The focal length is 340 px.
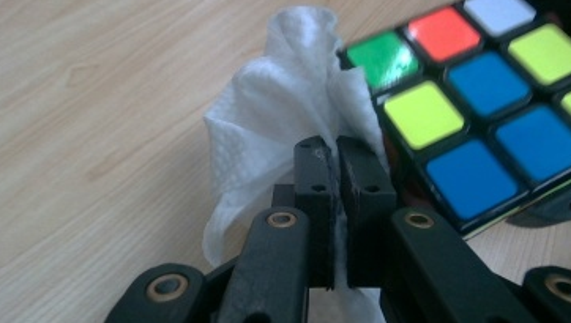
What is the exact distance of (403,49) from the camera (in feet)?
0.343

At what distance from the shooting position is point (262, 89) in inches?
4.23

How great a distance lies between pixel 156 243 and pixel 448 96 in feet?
0.460

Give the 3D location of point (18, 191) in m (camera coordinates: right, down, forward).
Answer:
(-0.128, 0.014, 0.169)

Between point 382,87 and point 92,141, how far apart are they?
15.7 cm

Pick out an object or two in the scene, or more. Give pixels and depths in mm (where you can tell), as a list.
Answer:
- crumpled white wipe (279, 114)
- cube (499, 114): 89 mm

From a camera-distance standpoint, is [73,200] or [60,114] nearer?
[73,200]

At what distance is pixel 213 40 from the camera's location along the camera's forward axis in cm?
22.9

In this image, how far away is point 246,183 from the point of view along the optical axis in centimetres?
10.7

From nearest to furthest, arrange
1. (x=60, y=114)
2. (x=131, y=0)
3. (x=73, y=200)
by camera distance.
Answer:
(x=73, y=200)
(x=60, y=114)
(x=131, y=0)

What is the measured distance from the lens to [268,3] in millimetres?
253

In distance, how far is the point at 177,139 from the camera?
7.55 inches

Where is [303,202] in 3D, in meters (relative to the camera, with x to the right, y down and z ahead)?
(0.004, 0.008, 0.069)

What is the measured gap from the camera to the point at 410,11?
0.271 m

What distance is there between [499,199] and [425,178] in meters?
0.018

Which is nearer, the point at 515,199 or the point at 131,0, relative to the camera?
the point at 515,199

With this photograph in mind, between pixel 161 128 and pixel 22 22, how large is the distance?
4.67 inches

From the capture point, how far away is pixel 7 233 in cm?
15.9
